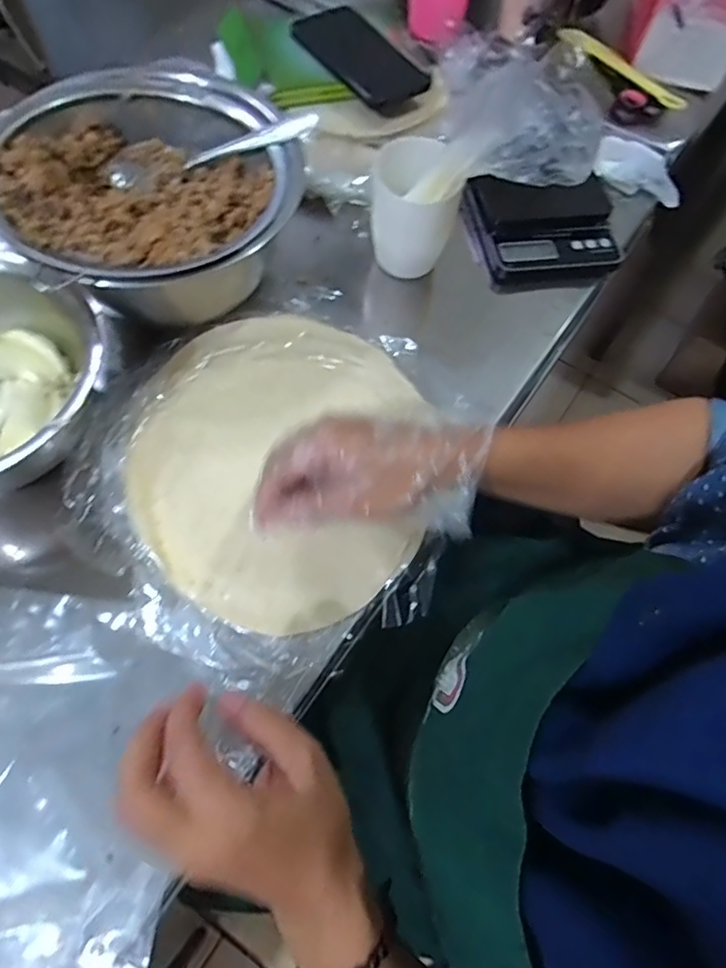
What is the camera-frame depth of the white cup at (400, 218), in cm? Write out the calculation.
Opposite edges: (416, 135), (411, 280)
Physical span across the line of sight ≈ 12.6 cm
Span in pixels = √((416 − 411)² + (280 − 135)²) = 145 px
Focal length ≈ 550 px
Distance from the camera = focal length × physical span ÷ span in pixels = 550 × 12.6 ÷ 145 = 47.8 cm
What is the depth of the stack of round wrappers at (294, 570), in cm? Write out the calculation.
Opposite edges: (276, 315), (276, 637)
Physical span across the line of sight ≈ 24.4 cm
Span in pixels = 637 − 315 = 322 px
Distance from the camera = focal length × physical span ÷ span in pixels = 550 × 24.4 ÷ 322 = 41.7 cm
